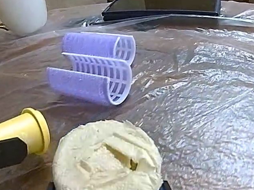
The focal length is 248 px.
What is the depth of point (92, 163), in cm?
10.7
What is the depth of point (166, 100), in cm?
19.8
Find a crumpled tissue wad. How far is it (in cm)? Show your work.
Position in the image: (107, 177)
Edges: (52, 179), (160, 173)
Apparent size = √((160 - 52)² + (179 - 173)²) = 108 px
True size ≈ 4.7 cm
Depth = focal length · true size / apparent size = 248 · 4.7 / 108 = 10.8 cm
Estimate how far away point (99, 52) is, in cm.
21.0
